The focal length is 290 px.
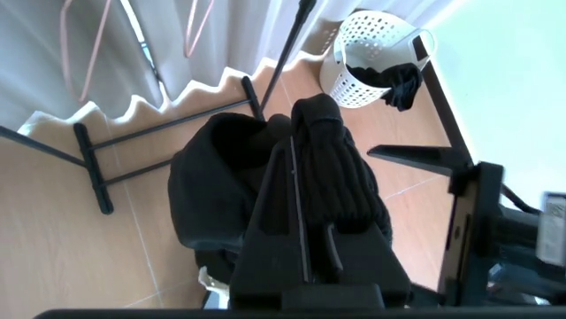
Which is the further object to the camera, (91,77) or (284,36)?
(284,36)

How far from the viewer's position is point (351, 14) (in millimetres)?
1248

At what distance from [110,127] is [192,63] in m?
0.47

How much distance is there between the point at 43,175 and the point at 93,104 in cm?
35.1

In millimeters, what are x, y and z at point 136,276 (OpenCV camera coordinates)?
(-588, 483, 1172)

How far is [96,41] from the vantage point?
0.86m

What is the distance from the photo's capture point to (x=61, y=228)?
3.766 feet

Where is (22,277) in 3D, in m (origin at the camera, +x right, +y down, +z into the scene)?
(-0.978, 0.452, 1.086)

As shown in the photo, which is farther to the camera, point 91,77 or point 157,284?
point 157,284

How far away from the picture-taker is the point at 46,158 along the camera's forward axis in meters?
1.19

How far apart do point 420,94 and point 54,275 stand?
6.426 feet

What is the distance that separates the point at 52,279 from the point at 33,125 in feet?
2.06

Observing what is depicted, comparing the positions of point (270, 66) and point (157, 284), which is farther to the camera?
point (270, 66)

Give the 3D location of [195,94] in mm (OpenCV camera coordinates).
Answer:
(-402, -304, 1373)

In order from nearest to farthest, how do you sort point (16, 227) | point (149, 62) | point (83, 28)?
point (83, 28) < point (149, 62) < point (16, 227)

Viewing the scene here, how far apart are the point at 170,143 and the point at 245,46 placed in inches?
21.24

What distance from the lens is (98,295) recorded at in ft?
3.71

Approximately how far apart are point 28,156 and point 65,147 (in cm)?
13.8

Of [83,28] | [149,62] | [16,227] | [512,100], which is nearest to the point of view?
[83,28]

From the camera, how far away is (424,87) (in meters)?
1.69

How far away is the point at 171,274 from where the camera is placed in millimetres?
1202

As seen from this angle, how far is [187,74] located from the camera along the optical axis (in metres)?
1.24

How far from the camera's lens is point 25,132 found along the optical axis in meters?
1.18
